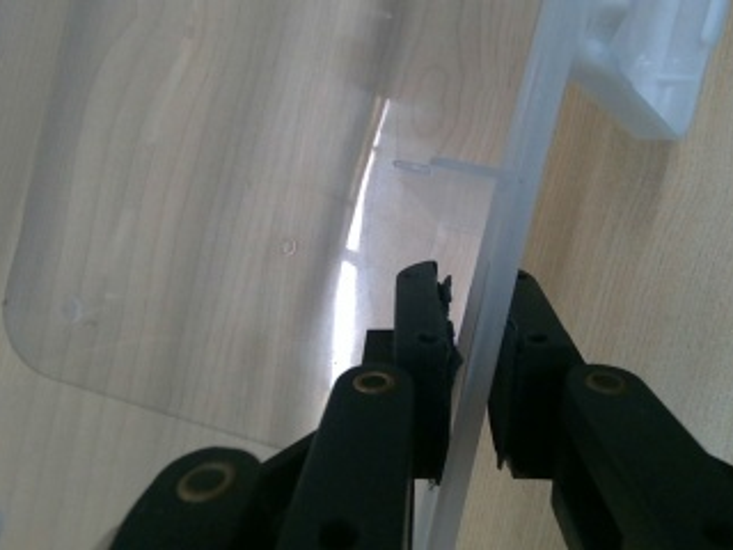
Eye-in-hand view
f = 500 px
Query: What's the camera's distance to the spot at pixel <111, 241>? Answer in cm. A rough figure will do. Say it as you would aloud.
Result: twenty centimetres
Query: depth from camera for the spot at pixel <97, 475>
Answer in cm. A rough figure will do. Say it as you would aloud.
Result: twenty centimetres
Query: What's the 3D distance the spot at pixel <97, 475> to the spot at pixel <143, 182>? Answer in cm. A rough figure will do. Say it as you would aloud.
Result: eleven centimetres
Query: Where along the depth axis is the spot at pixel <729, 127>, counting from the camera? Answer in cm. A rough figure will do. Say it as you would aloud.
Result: fifteen centimetres
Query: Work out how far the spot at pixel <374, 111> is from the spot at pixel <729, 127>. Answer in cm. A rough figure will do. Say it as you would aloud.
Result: twelve centimetres
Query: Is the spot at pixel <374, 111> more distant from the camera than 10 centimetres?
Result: yes
